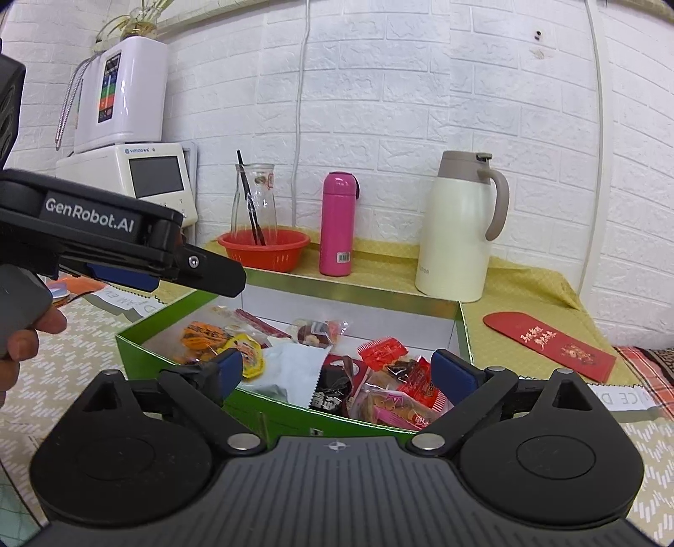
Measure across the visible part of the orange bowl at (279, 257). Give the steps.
Physical size ≈ 16.2 cm
Edge pixels: (218, 241), (301, 253)
Apparent size = √((301 − 218)² + (253 − 241)²) = 84 px
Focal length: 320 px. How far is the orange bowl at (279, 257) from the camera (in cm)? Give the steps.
Distance from the camera = focal length × physical size ÷ apparent size = 320 × 16.2 ÷ 84 = 61.7 cm
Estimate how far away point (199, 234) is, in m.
0.799
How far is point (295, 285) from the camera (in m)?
0.381
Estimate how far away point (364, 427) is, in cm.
15.6
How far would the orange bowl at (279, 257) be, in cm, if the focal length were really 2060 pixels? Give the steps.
Distance from the camera = focal length × physical size ÷ apparent size = 2060 × 16.2 ÷ 84 = 397.3 cm
